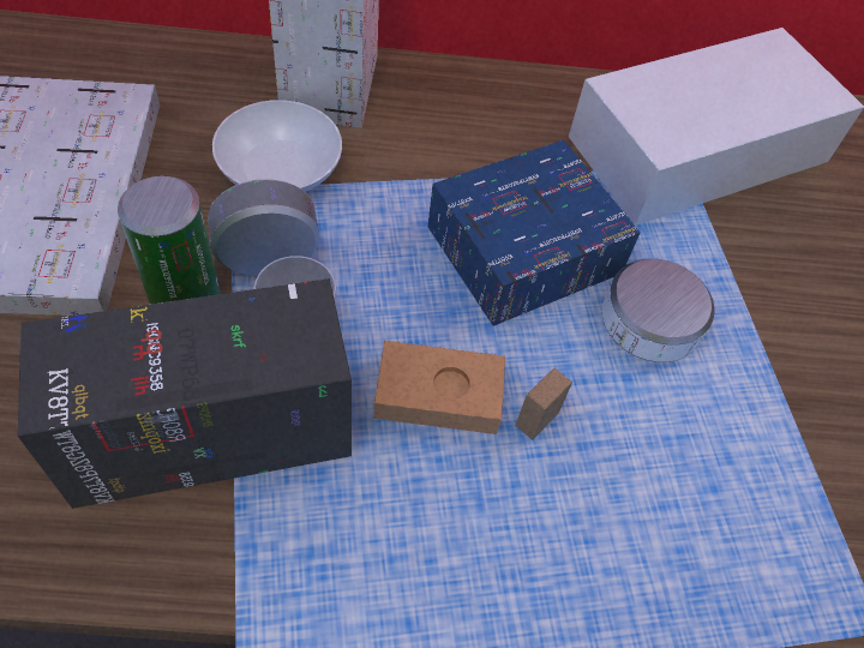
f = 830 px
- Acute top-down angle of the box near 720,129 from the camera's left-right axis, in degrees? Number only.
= 25
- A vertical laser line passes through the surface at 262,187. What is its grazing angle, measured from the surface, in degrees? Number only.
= 86
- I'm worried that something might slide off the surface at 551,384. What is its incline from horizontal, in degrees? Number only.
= 0
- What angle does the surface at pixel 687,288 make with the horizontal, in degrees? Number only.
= 0
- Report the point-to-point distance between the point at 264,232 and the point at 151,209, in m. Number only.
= 0.107
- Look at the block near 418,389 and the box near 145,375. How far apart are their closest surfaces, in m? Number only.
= 0.022
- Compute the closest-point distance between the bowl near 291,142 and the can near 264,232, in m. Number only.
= 0.033
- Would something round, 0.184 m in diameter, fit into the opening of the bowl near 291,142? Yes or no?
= no
